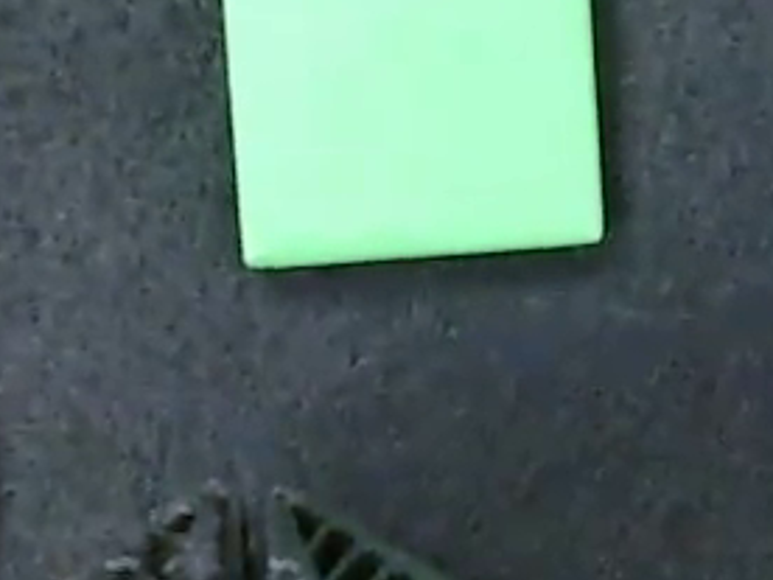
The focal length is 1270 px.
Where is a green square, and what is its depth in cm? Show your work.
Pixel: (415, 65)
Opposite edges: (228, 83), (594, 59)
Size in pixels = √((594 − 228)² + (83 − 59)²) = 367 px
True size ≈ 3.6 cm
Distance = focal length × true size / size in pixels = 1270 × 3.6 / 367 = 12.5 cm
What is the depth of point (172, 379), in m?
0.14
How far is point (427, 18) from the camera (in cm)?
12.5
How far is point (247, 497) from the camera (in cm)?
13.5
